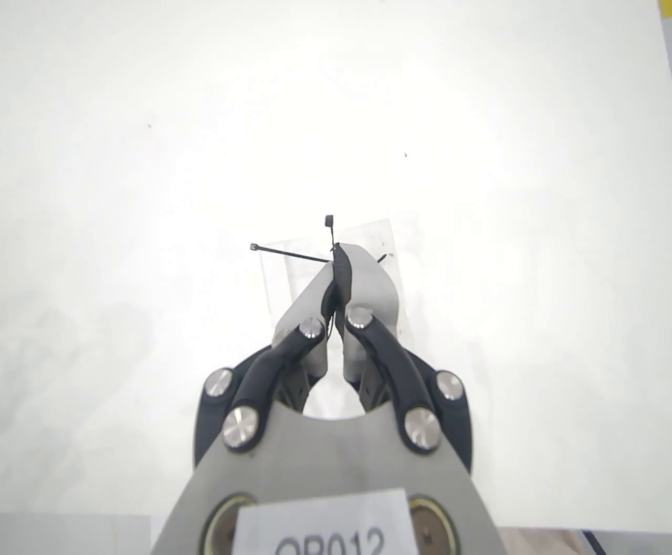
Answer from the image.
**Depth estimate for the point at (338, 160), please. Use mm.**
Approx. 200 mm.

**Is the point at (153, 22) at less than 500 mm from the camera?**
Yes.

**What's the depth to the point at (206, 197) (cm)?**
Approx. 21.5 cm.

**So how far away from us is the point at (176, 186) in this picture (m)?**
Approx. 0.220 m.

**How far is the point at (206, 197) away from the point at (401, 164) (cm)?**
Approx. 17.7 cm.

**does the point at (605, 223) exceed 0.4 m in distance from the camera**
No.

